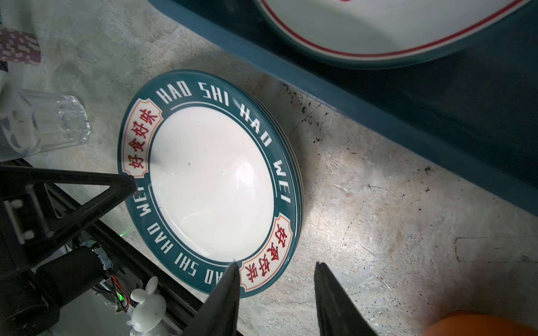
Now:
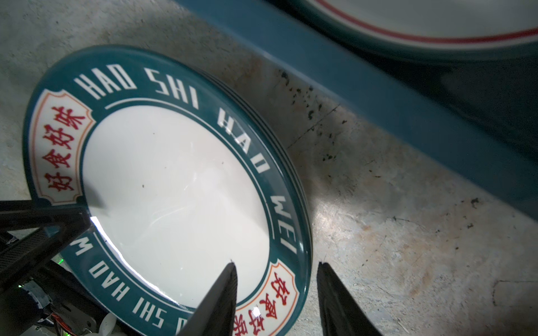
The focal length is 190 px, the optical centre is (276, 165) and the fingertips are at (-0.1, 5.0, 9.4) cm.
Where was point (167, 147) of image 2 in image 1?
[207, 134]
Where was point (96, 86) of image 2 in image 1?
[167, 95]
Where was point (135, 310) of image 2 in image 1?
[176, 261]
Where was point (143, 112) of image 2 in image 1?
[194, 111]
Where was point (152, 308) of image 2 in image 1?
[188, 261]
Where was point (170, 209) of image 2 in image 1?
[205, 180]
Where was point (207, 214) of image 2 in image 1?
[231, 182]
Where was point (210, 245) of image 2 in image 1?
[232, 207]
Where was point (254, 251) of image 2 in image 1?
[263, 211]
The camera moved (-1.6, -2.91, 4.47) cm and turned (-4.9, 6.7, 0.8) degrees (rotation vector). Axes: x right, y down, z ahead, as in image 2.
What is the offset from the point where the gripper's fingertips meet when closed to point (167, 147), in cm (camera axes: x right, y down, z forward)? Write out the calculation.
In image 1: (207, 134)
Lens distortion: small
Without the rotation = (207, 134) rotated by (4.9, -6.7, -0.8) degrees = (178, 116)
Disparity in y = 116 - 147 = -31 px
Pixels from centre = 116 - 165 = -49 px
Depth = (focal length × move down - pixels from centre × move ahead) / disparity = (190 × (-2.91) - (-49) × 4.47) / (-31) = (-552.9 - (-219.03)) / (-31) = -333.87 / (-31) = 10.8 cm
Right of the camera = (x - centre x) × depth / focal length = (167 - 276) × 10.8 / 190 = -6.2 cm
Down from the camera = (y - centre y) × depth / focal length = (147 - 165) × 10.8 / 190 = -1.0 cm
Offset = (right, down, depth) - fingertips = (-6.2, -1.0, 10.8) - (-0.1, 5.0, 9.4) = (-6.1, -6.0, 1.4) cm
If I closed now, would that point be between the fingertips? no
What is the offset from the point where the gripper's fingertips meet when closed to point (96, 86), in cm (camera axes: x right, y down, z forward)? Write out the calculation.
In image 1: (167, 95)
Lens distortion: small
Without the rotation = (167, 95) rotated by (4.9, -6.7, -0.8) degrees = (129, 71)
Disparity in x = 129 - 96 = 33 px
Pixels from centre = 129 - 276 = -147 px
Depth = (focal length × move right - pixels from centre × move ahead) / disparity = (190 × (-1.6) - (-147) × 4.47) / 33 = (-304 - (-657.09)) / 33 = 353.09 / 33 = 10.7 cm
Right of the camera ≈ -10.2 cm
Down from the camera ≈ -4.2 cm
Offset = (right, down, depth) - fingertips = (-10.2, -4.2, 10.7) - (-0.1, 5.0, 9.4) = (-10.1, -9.2, 1.3) cm
If I closed now, would that point be between the fingertips? no
